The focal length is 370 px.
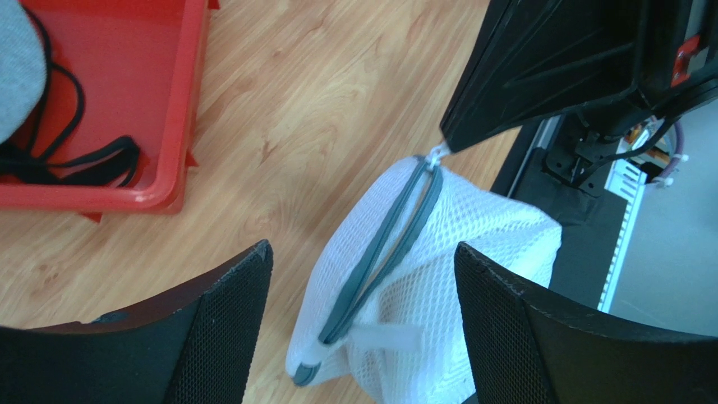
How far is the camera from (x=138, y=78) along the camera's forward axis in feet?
1.101

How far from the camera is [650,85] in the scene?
0.479 ft

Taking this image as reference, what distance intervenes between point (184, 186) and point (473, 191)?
244 millimetres

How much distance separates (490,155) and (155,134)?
0.326 metres

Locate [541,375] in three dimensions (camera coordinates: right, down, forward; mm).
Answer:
(37, 36, 76)

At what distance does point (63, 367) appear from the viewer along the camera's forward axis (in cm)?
5.0

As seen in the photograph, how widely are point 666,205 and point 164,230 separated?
0.516 meters

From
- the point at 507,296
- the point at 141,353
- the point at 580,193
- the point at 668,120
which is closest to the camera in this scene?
the point at 141,353

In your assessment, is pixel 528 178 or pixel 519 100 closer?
pixel 519 100

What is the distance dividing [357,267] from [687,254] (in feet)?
1.354

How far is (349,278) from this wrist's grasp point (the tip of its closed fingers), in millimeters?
26

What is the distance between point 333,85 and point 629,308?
37.0 cm

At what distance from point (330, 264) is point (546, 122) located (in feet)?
1.110

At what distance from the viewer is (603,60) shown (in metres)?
0.151

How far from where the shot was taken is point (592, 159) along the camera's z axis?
1.272 feet

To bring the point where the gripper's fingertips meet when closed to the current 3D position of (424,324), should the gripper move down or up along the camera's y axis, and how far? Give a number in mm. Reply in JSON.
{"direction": "down", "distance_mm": 35}

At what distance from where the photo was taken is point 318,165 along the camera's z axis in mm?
346

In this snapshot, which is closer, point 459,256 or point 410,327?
point 459,256

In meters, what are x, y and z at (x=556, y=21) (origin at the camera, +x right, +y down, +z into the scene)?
(0.073, -0.070, 0.136)

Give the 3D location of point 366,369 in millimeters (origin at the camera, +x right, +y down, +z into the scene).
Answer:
(1, 81, 180)

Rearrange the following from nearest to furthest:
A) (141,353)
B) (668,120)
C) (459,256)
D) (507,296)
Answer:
(141,353), (507,296), (459,256), (668,120)

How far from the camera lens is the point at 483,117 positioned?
0.163 m

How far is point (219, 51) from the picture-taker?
1.197 feet

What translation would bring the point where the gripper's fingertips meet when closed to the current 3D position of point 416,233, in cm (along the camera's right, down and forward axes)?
(2.5, -0.6, 2.1)

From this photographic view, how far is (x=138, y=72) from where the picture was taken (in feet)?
1.109

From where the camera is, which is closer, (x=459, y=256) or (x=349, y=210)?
(x=459, y=256)

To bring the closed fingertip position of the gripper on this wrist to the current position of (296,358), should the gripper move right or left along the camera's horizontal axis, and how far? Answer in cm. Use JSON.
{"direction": "left", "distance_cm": 3.3}
